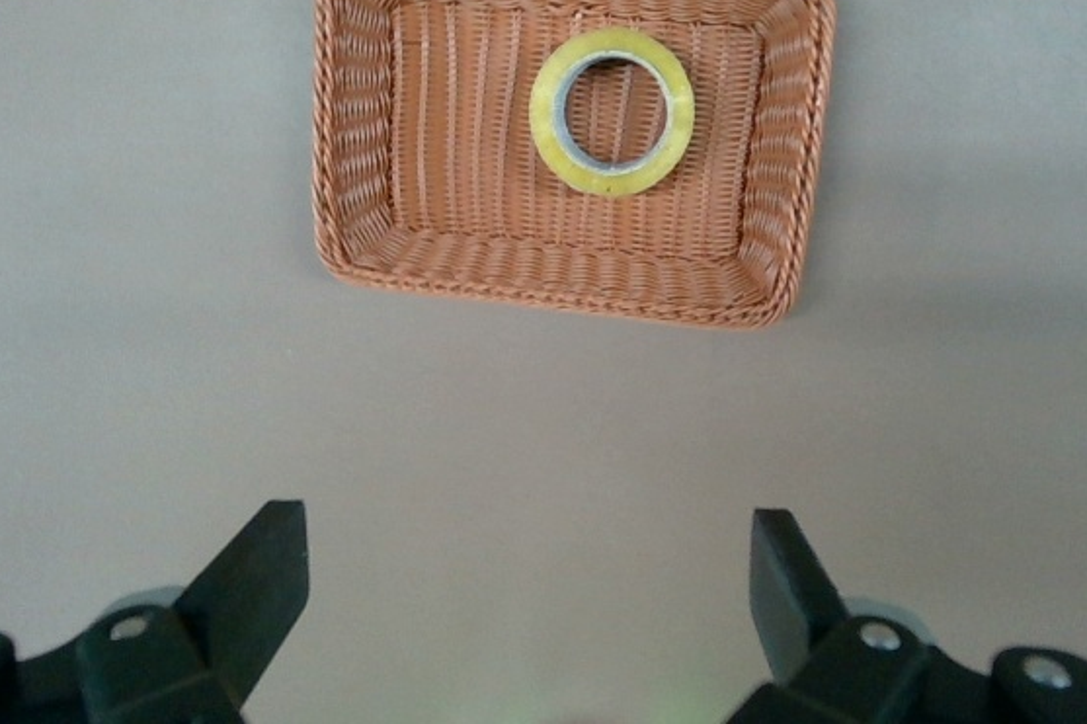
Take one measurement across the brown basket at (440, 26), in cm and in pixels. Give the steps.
Physical size ≈ 34.5 cm
Opposite edges: (315, 107), (818, 148)
Size in the image = sqrt((818 - 315)^2 + (148 - 107)^2) = 505 px
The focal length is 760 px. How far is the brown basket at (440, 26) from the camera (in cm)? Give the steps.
Depth = focal length * physical size / size in the image = 760 * 34.5 / 505 = 51.9 cm
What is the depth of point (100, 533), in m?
0.686
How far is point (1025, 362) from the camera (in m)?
0.579
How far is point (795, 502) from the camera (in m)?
0.619
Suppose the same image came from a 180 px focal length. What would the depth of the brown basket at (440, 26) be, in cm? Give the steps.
Depth = focal length * physical size / size in the image = 180 * 34.5 / 505 = 12.3 cm
